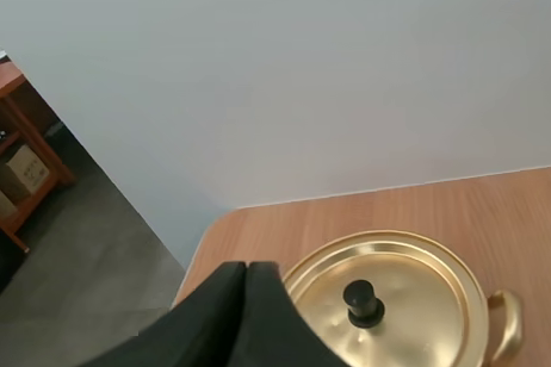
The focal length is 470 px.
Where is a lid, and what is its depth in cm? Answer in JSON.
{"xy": [388, 298], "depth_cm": 34.5}
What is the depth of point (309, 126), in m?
0.511
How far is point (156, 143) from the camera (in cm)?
56.2
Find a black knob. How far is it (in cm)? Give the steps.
Pixel: (366, 308)
Opposite edges: (358, 280), (370, 327)
Span in the image = sqrt((370 - 358)^2 + (327 - 280)^2) = 49 px
True span: about 3.4 cm
Depth = focal length * true span / span in the image = 470 * 3.4 / 49 = 32.6 cm
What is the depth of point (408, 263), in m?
0.371
